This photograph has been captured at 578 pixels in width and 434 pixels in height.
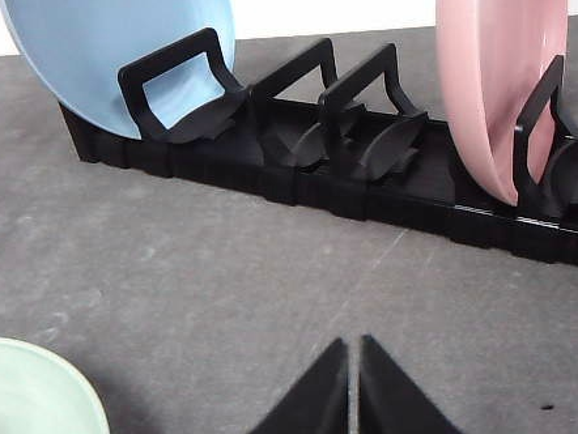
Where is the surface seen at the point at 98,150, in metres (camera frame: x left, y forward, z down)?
(0.148, 0.482, -0.052)

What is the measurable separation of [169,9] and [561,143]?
33.1cm

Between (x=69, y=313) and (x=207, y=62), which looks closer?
(x=69, y=313)

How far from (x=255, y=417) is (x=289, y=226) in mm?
144

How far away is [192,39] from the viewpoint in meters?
0.479

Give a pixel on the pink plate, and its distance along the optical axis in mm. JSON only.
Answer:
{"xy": [498, 47], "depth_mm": 350}

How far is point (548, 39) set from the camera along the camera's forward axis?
0.391 meters

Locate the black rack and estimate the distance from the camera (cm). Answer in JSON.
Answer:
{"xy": [352, 165], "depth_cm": 37.1}

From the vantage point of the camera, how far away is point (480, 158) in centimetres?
27.9

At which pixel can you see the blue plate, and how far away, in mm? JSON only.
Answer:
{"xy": [106, 8], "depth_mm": 463}

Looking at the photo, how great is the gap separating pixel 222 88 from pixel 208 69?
19 millimetres

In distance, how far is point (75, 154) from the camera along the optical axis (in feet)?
1.662

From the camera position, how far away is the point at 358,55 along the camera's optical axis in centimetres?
63.1

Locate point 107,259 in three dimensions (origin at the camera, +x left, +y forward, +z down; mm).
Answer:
(109, 374, 26)

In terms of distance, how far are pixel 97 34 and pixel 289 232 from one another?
21.9 centimetres

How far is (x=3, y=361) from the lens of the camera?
280 millimetres

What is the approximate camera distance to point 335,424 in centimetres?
9.1

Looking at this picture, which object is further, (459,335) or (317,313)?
(317,313)

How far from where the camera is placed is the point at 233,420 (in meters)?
0.259

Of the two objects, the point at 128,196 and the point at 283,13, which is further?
the point at 283,13
